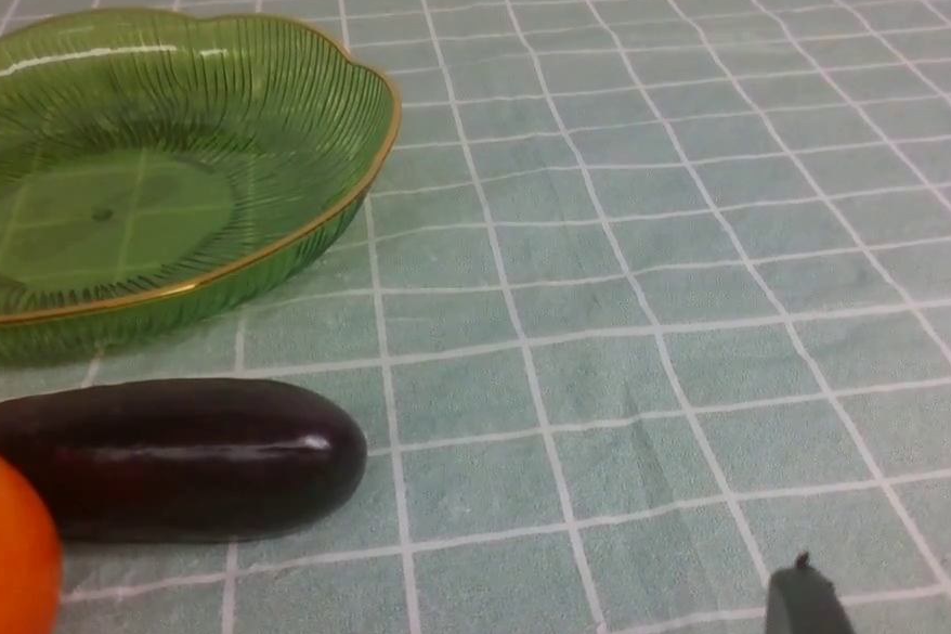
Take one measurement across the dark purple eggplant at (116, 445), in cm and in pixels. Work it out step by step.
Real size ≈ 4.4 cm
Opposite edges: (116, 384), (118, 543)
Apparent size = √((118 - 116)² + (543 - 384)²) = 159 px
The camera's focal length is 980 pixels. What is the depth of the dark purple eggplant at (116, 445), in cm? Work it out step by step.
Depth = focal length · real size / apparent size = 980 · 4.4 / 159 = 27.1 cm
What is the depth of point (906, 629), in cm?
26.1
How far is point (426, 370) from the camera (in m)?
0.339
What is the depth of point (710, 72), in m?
0.519
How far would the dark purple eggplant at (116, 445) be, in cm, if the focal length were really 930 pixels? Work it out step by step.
Depth = focal length · real size / apparent size = 930 · 4.4 / 159 = 25.7 cm
